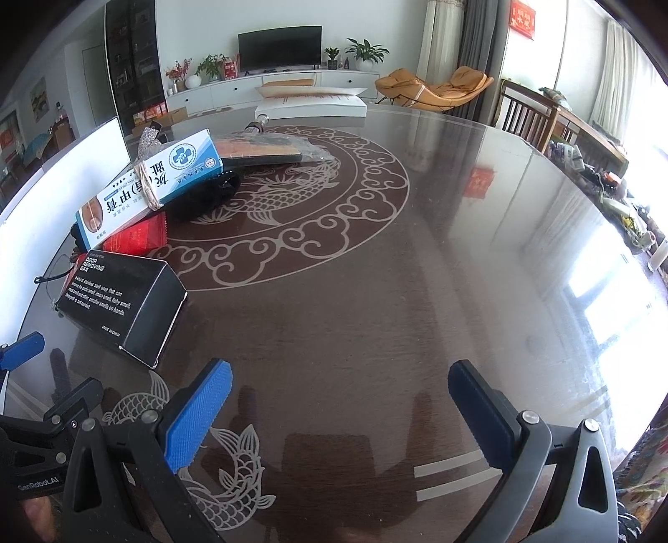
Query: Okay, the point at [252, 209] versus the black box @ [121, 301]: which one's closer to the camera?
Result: Going with the black box @ [121, 301].
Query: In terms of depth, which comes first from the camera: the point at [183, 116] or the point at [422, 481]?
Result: The point at [422, 481], it seems.
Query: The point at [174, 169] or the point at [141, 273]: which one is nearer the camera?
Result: The point at [141, 273].
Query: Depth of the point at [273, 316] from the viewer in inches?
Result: About 6.0 inches from the camera.
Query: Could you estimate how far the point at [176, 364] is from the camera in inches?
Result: Its depth is about 5.0 inches.
